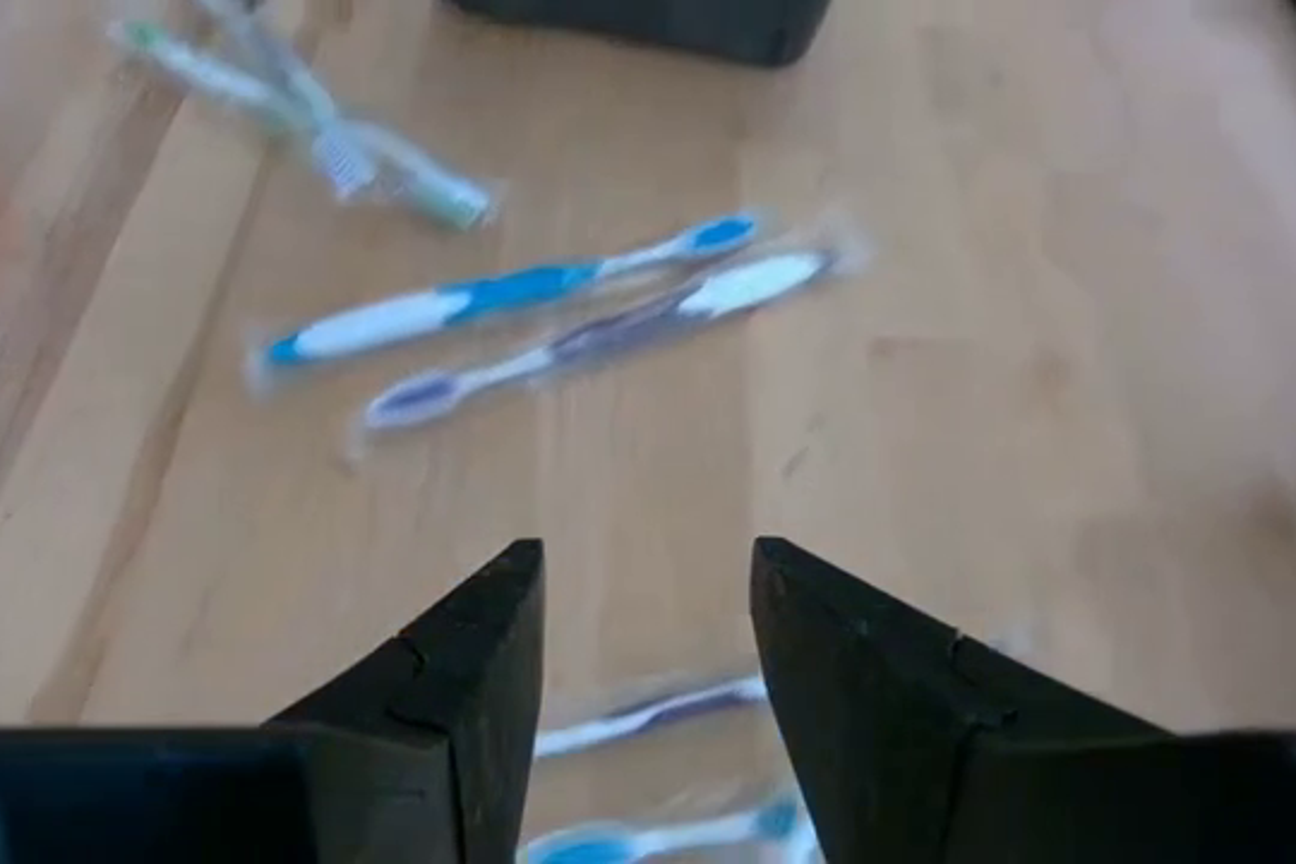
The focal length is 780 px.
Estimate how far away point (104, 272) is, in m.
0.276
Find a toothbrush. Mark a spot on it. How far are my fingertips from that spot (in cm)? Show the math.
Where the fingertips would meet: pixel (645, 567), depth ≈ 10.9 cm
Toothbrush: pixel (418, 313), depth ≈ 26.9 cm
Ahead = object depth - fingertip depth = 26.9 - 10.9 = 16.0 cm
Right of the fingertips ≈ -6.3 cm
Down from the fingertips ≈ -6.1 cm
Straight-line distance = sqrt(ahead^2 + right^2 + down^2) = sqrt(16.0^2 + (-6.3)^2 + (-6.1)^2) = 18.2 cm
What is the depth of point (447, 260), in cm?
28.9
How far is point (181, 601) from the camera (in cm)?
22.2
